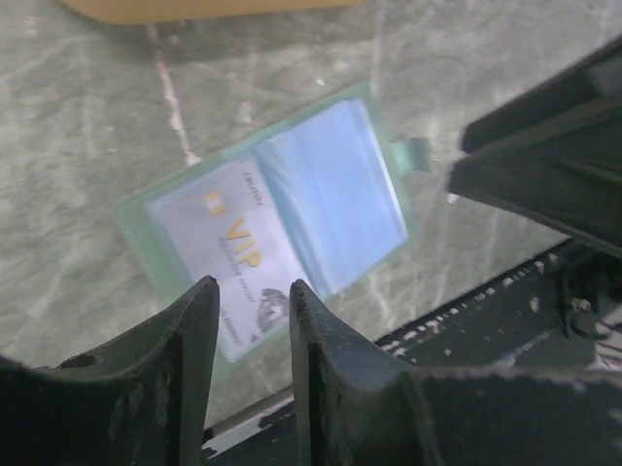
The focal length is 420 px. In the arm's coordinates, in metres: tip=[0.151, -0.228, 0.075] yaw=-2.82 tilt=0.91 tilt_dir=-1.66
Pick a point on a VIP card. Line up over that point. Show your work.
VIP card: pixel (225, 247)
Going straight down, the gripper lands at: (201, 262)
Error right in the picture ≈ 0.013 m
Error up in the picture ≈ 0.006 m
Picture right, in the arm's axes = (cos(yaw), sin(yaw)) = (cos(-2.82), sin(-2.82)) = (-0.949, -0.316)
Picture up, in the arm's axes = (-sin(yaw), cos(yaw)) = (0.316, -0.949)
Move = error right × picture right + error up × picture up = 0.013 × (-0.949, -0.316) + 0.006 × (0.316, -0.949) = (-0.010, -0.010) m
New position = tip + move = (0.151, -0.228) + (-0.010, -0.010) = (0.141, -0.238) m
Distance to move = √((-0.010)² + (-0.010)²) = 0.014 m
Lined up already (within 0.02 m)? 0.014 < 0.02, so yes
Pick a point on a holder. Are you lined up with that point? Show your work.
Holder: pixel (347, 194)
Going straight down, the gripper lands at: (201, 262)
Error right in the picture ≈ 0.080 m
Error up in the picture ≈ 0.034 m
Picture right, in the arm's axes = (cos(yaw), sin(yaw)) = (cos(-2.82), sin(-2.82)) = (-0.949, -0.316)
Picture up, in the arm's axes = (-sin(yaw), cos(yaw)) = (0.316, -0.949)
Move = error right × picture right + error up × picture up = 0.080 × (-0.949, -0.316) + 0.034 × (0.316, -0.949) = (-0.065, -0.058) m
New position = tip + move = (0.151, -0.228) + (-0.065, -0.058) = (0.086, -0.286) m
Distance to move = √((-0.065)² + (-0.058)²) = 0.087 m
Lined up (within 0.02 m)? 0.087 ≥ 0.02, so no
